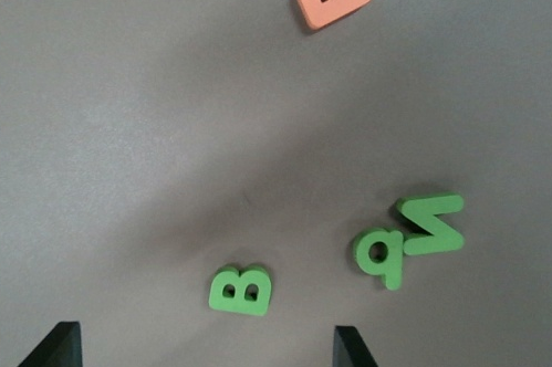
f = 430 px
If I wanted my jaws lined up with the green letter near [232, 294], how far would I slide sideways? Answer: The lateral shift required before the jaws line up with the green letter near [232, 294] is 0.9cm to the right.
How far from the camera would you say the green letter near [232, 294] is? Answer: The green letter near [232, 294] is at a depth of 22.9cm.
